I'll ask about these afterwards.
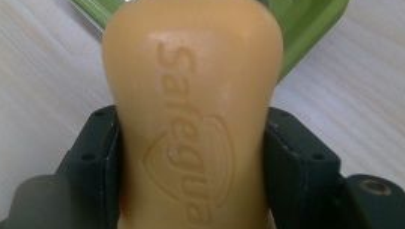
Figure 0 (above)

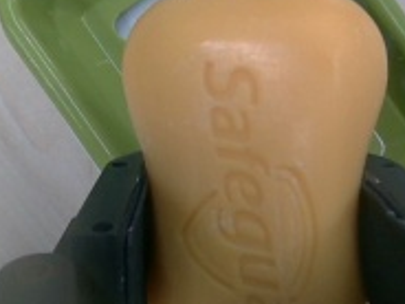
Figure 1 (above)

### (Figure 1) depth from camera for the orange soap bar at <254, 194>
Around 76 mm.

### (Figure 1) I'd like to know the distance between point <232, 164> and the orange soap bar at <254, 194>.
Around 6 mm.

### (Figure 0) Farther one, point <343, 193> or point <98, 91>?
Point <98, 91>.

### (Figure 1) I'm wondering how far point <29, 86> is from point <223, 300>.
Around 117 mm.

